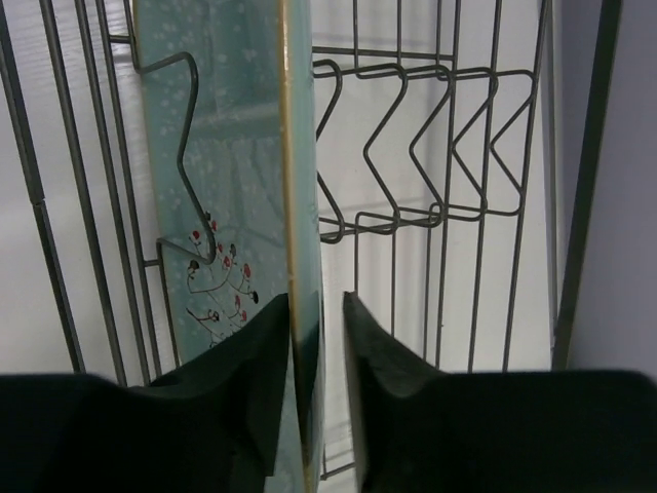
the surface at (101,280) z-depth (cm): 22.5
far object the surface at (125,46) vs the dish rack at (411,154): dish rack at (411,154)
greater camera distance (the surface at (247,300), the surface at (501,80)): surface at (501,80)
camera range to the surface at (91,335) (cm): 22.9
depth of the surface at (120,401) (cm): 3.9
